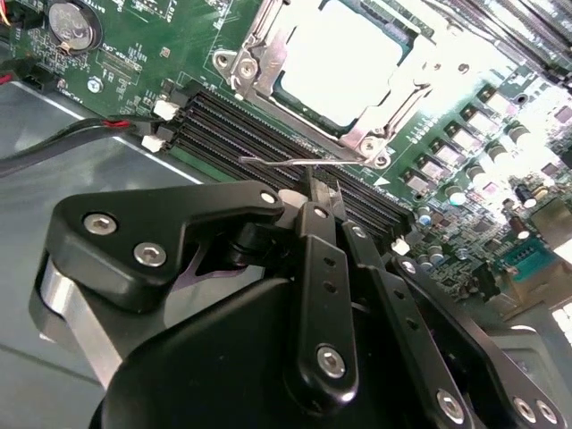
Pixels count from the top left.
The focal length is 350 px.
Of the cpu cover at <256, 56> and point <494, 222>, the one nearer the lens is the cpu cover at <256, 56>.
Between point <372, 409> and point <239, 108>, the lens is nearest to point <372, 409>.
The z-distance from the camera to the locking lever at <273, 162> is 0.193 m.
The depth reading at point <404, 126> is 0.174 m.
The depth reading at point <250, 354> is 0.066 m.
